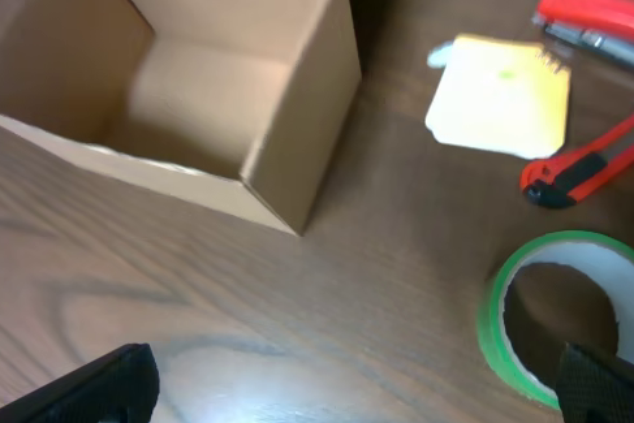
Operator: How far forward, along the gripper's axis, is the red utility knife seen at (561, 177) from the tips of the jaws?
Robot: 18.4 cm
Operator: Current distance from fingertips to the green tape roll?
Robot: 19.2 cm
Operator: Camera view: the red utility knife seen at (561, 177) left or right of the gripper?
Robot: right
